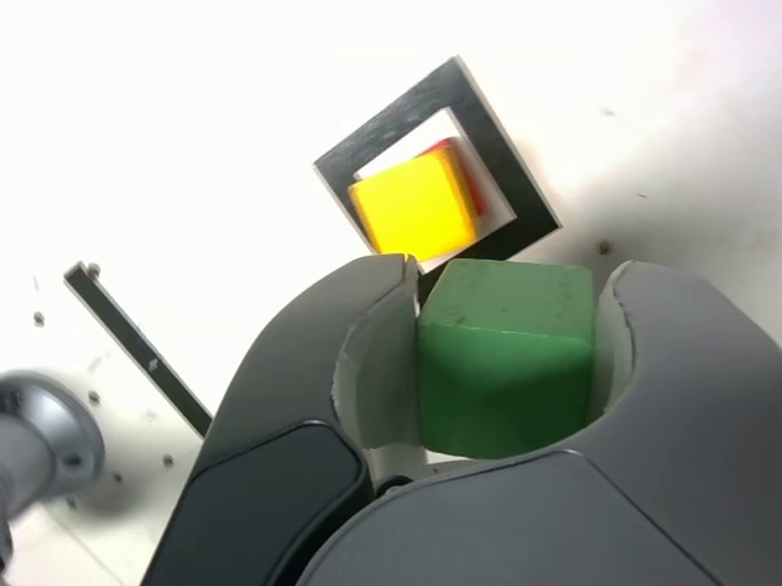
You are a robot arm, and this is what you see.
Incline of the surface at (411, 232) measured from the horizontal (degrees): 2
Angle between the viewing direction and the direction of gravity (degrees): 21
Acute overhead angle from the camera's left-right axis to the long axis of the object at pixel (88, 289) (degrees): 53
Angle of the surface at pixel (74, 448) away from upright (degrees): 61
